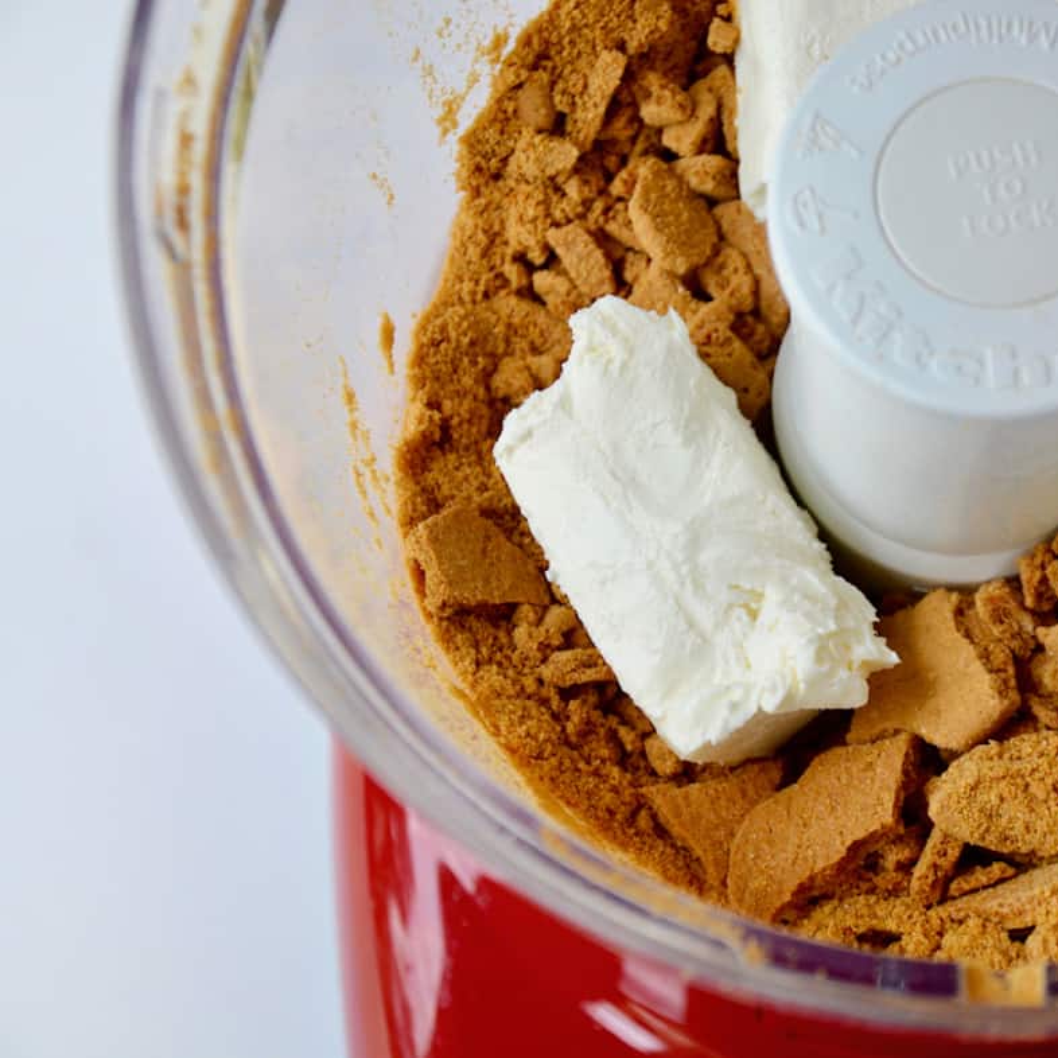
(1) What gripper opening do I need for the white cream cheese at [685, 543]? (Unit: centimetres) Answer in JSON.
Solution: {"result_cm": 3.3}
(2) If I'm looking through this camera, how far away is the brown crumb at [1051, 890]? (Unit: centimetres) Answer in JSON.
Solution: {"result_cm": 33.1}
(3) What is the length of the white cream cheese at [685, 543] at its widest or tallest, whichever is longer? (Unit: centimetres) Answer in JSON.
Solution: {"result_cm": 6.4}
